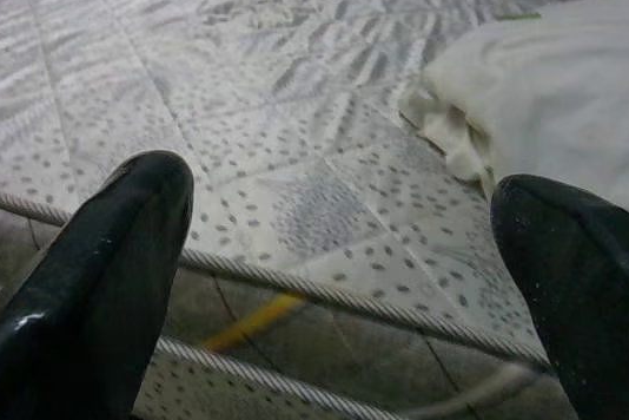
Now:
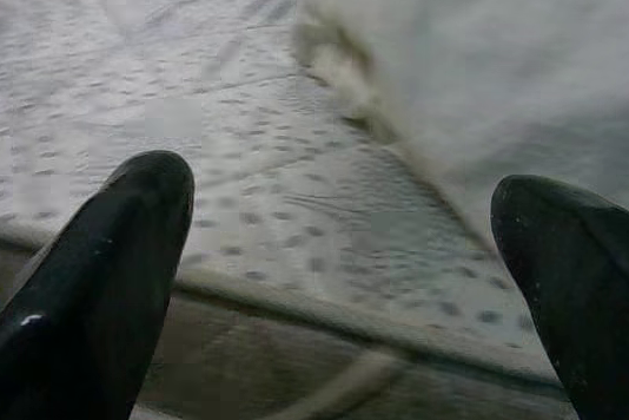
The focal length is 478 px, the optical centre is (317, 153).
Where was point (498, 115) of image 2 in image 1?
hidden
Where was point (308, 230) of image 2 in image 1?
[452, 274]
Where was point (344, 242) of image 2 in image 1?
[479, 283]
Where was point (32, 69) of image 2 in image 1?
[205, 128]
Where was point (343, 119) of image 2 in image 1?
[456, 179]
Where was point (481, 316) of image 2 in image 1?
hidden
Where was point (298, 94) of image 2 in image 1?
[416, 156]
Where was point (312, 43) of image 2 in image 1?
[423, 110]
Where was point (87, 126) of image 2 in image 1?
[268, 183]
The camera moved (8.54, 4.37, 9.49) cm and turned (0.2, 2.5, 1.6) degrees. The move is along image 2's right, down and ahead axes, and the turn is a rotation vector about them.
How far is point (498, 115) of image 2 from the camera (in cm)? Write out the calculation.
In image 1: hidden, so can't triangulate
Depth by eye ≈ 21.6 cm
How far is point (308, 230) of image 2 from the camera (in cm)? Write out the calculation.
In image 1: (452, 274)
Lens distortion: small
Without the rotation = (452, 274) rotated by (-0.2, -2.5, -1.6) degrees = (433, 271)
Shift in x = 433 - 308 = 125 px
Pixels from centre = 433 - 317 = 116 px
Depth = (focal length · move right - pixels from centre · move ahead) / shift = (478 · 8.54 - 116 · 9.49) / 125 = (4082.12 - 1100.84) / 125 = 2981.28 / 125 = 23.9 cm
